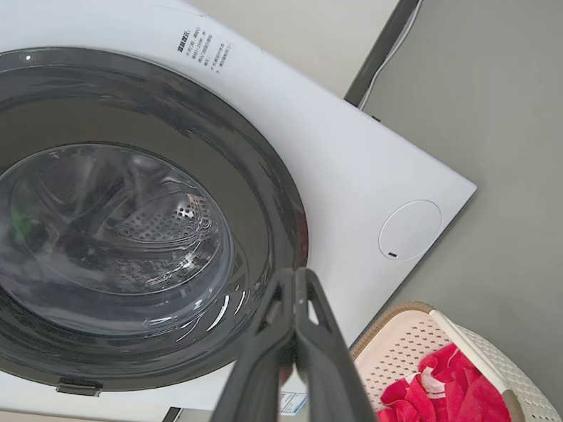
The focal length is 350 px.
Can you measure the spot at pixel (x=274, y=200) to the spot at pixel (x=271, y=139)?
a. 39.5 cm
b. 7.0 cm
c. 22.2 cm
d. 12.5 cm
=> b.
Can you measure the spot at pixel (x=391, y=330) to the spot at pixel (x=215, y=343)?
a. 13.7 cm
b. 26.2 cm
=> b.
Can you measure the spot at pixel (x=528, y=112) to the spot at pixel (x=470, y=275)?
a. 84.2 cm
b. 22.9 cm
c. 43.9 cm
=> b.
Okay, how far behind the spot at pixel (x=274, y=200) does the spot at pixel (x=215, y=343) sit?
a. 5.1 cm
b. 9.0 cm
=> b.
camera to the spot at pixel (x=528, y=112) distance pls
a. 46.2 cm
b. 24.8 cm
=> a.
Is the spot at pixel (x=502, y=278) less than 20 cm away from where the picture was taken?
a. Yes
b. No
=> b.
